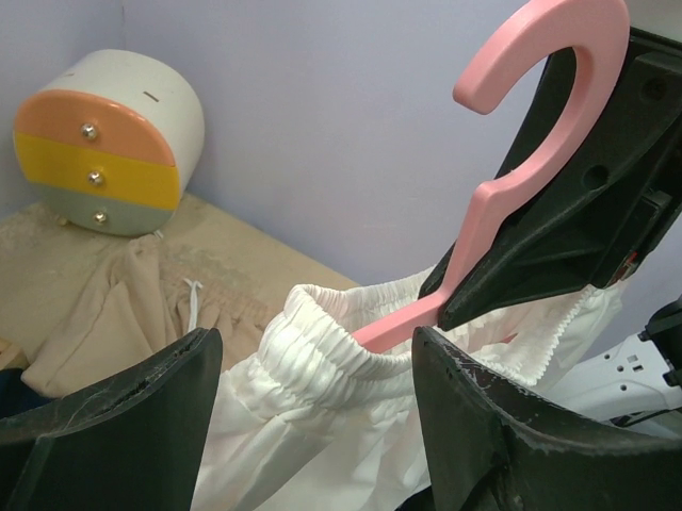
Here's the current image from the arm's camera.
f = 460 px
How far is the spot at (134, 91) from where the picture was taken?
Somewhere near 63.2 cm.
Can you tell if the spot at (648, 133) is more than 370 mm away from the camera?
No
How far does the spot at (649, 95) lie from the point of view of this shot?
That's 15.5 cm.
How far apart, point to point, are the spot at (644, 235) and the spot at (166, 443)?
Somewhere around 19.6 cm.
